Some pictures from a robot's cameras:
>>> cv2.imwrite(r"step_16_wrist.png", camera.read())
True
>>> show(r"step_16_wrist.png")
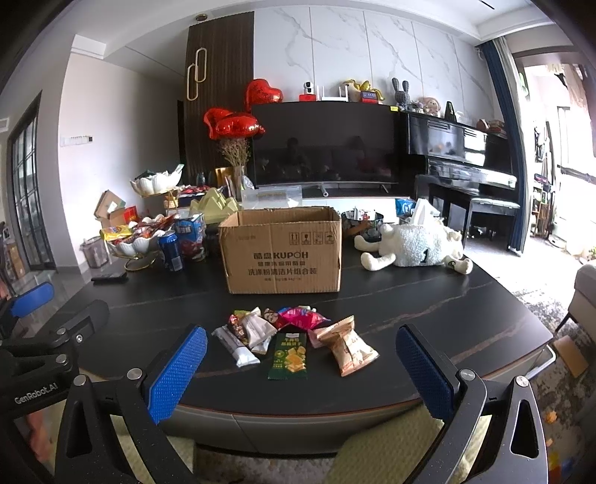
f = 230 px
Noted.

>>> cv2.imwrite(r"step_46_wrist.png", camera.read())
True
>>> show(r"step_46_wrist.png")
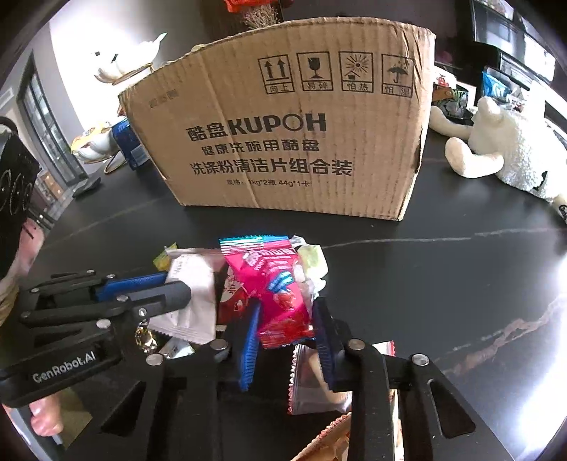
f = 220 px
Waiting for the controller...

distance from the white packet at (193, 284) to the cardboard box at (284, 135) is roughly 4.5 in
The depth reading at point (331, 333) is 3.4 in.
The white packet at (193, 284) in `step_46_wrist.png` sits 5.5 in from the camera.
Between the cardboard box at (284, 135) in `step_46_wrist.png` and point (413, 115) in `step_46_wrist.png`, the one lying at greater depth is the cardboard box at (284, 135) in `step_46_wrist.png`.
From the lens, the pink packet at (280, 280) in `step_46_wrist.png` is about 4.5 in away.
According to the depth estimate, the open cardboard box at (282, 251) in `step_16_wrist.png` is 16.6 in from the camera.
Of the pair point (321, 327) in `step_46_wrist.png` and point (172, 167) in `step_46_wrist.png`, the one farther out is point (172, 167) in `step_46_wrist.png`.
